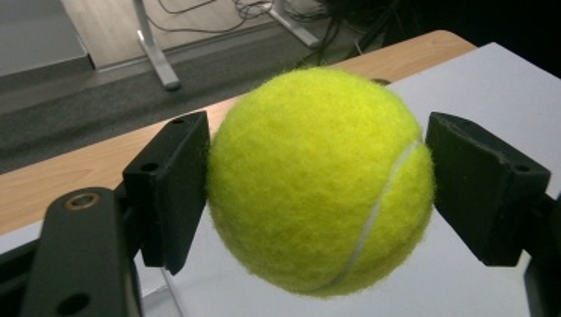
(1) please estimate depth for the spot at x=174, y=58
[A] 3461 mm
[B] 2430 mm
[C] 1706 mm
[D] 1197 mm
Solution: C
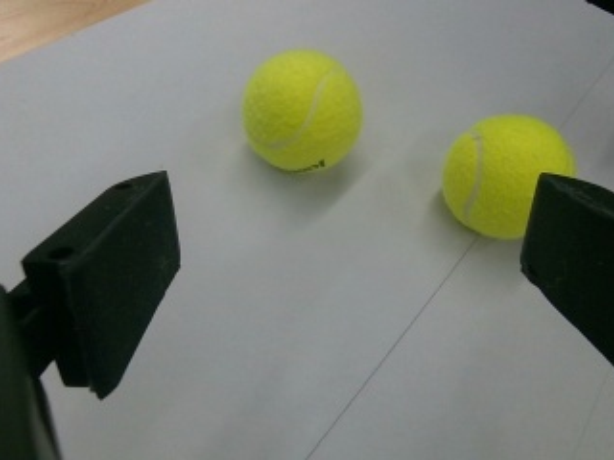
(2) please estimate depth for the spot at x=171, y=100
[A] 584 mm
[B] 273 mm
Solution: B
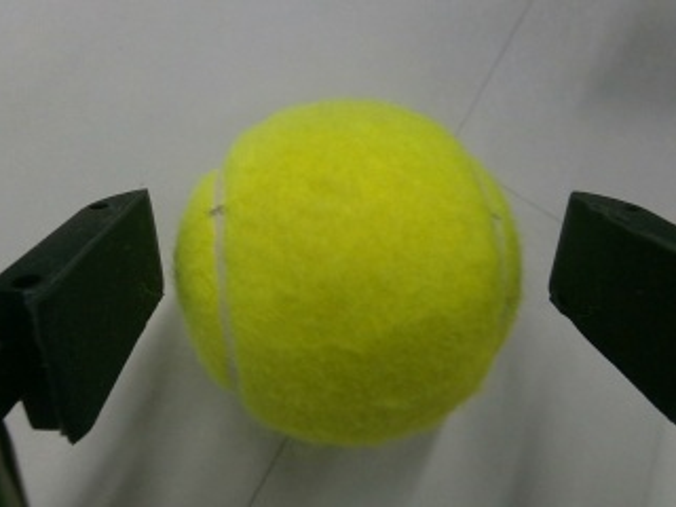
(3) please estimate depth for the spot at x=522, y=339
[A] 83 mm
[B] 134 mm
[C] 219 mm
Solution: B
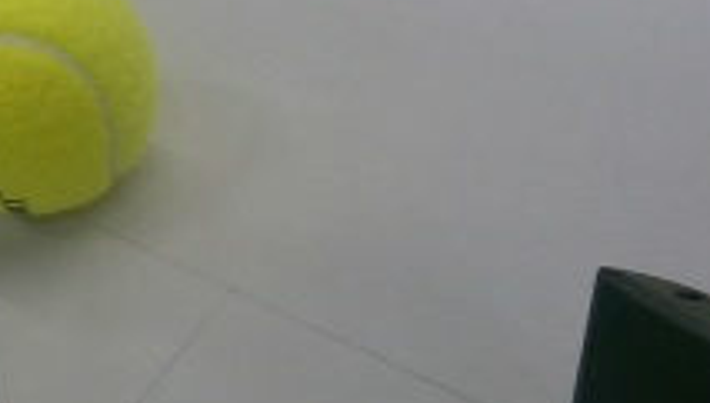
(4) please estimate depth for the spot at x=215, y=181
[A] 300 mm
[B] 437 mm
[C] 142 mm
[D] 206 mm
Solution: D
